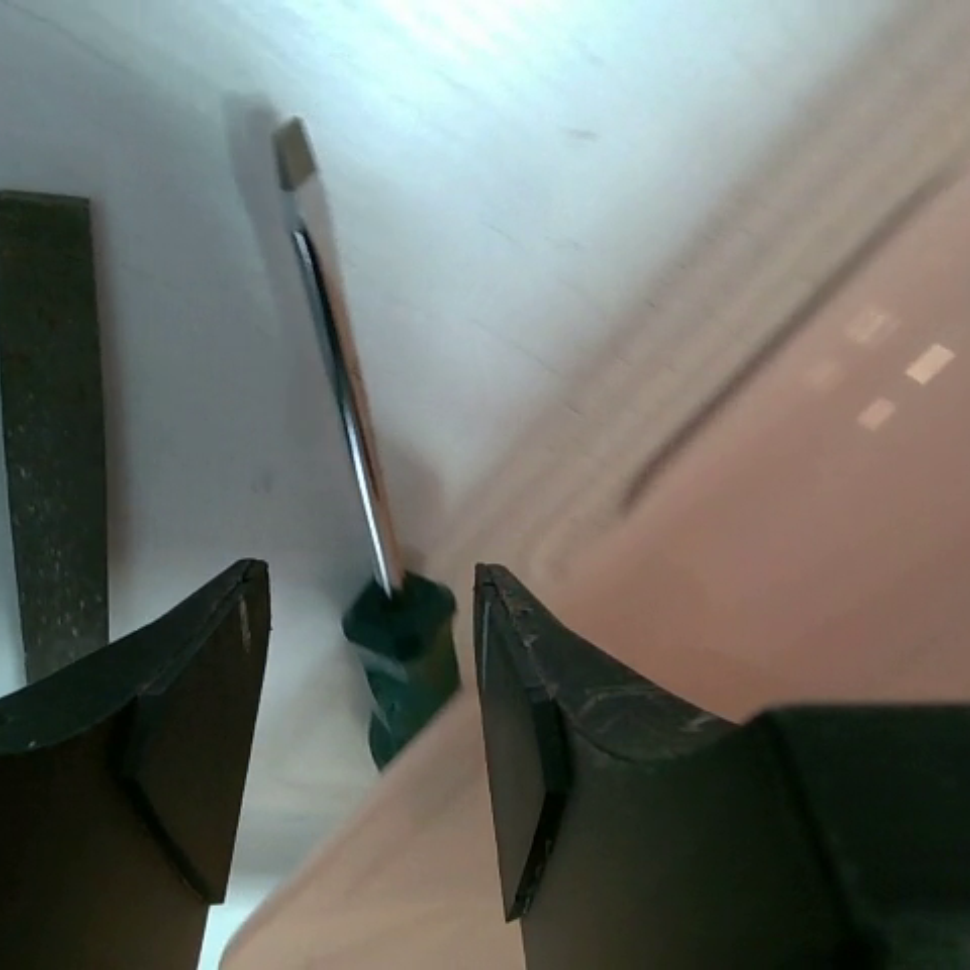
I want to add a text label beside the dark flat strip seen at <49, 435> on its side away from the gripper. Should it go to the left or right of the dark flat strip seen at <49, 435>? left
Reading the photo right to left like a line of Arabic text, do you come to the dark flat strip seen at <49, 435> after or before the photo's centre? after
